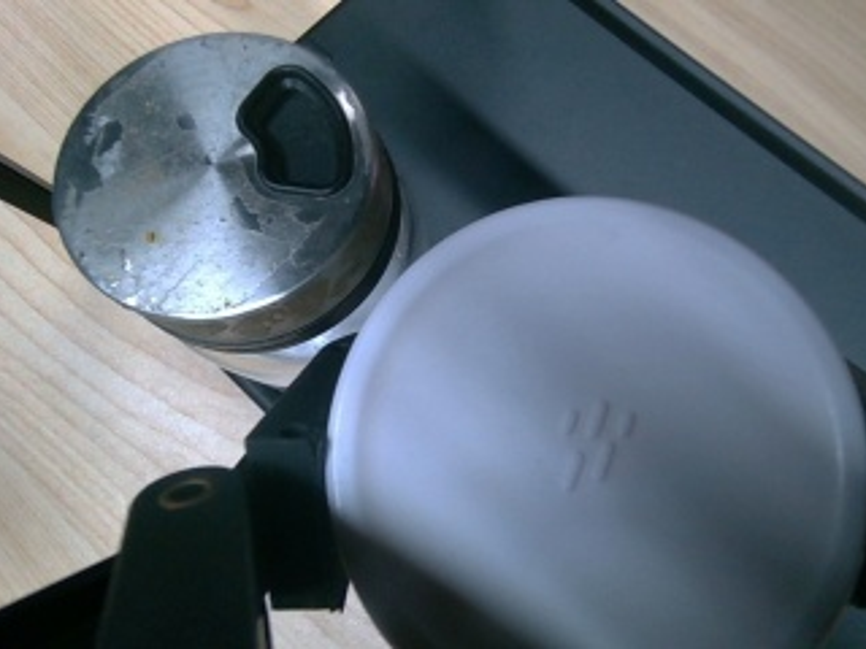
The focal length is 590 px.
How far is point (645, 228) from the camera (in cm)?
6.5
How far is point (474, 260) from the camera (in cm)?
6.5
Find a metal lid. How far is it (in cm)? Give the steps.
Location: (223, 190)
Endpoints: (157, 326), (323, 57)
Size in pixels = √((323 - 157)² + (326 - 57)²) = 316 px
Physical size ≈ 5.4 cm
Depth = focal length · physical size / size in pixels = 590 · 5.4 / 316 = 10.1 cm
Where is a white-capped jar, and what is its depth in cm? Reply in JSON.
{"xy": [594, 420], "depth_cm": 6.0}
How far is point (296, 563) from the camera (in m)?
0.075
